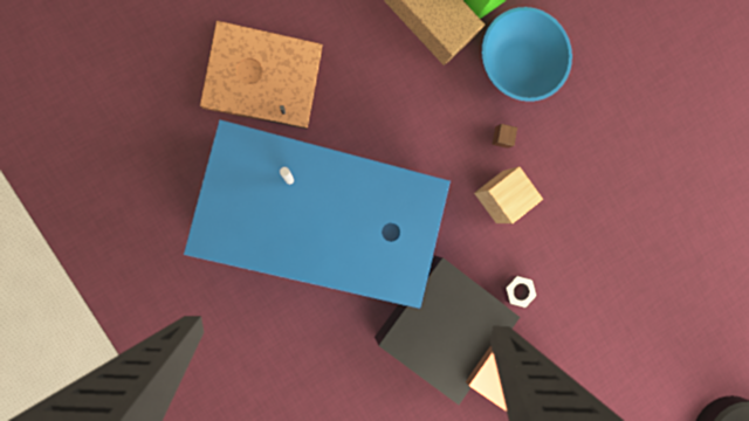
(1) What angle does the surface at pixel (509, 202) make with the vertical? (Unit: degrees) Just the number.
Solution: 90
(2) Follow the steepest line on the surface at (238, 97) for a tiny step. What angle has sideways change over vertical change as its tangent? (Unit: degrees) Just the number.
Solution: 90
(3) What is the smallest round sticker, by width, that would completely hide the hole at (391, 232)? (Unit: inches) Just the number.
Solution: 0.6
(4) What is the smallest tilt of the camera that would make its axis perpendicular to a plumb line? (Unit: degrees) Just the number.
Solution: 82
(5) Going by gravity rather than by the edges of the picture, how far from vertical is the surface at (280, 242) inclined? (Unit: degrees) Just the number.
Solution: 90
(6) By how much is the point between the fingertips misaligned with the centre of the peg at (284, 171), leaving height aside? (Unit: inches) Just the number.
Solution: 2.6
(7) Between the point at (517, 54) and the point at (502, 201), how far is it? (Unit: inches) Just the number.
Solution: 5.9
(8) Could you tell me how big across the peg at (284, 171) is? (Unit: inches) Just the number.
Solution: 0.2
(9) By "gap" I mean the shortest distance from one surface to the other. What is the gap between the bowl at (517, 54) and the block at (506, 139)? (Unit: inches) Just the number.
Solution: 1.0
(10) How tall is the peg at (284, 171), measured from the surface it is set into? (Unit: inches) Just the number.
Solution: 2.3
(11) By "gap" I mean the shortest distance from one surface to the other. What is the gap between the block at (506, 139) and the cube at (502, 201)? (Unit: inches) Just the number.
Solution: 0.9
